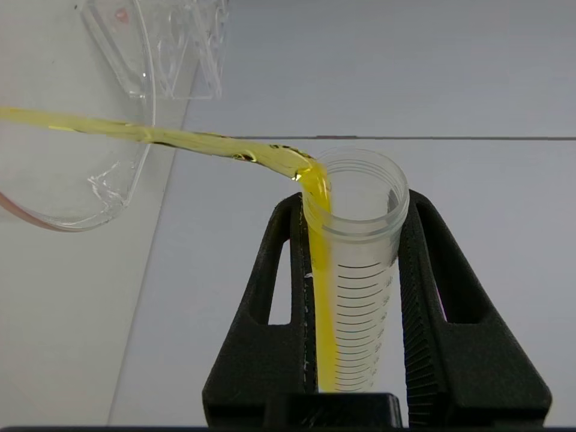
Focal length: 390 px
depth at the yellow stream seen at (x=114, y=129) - 31.4 centimetres
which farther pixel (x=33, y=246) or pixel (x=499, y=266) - pixel (x=499, y=266)
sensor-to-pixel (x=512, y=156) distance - 37.7 centimetres
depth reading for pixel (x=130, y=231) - 34.2 centimetres
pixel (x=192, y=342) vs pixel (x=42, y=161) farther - pixel (x=192, y=342)
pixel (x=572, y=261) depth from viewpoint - 32.3 centimetres
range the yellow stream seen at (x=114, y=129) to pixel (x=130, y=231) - 8.5 centimetres
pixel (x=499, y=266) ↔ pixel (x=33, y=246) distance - 34.7 centimetres
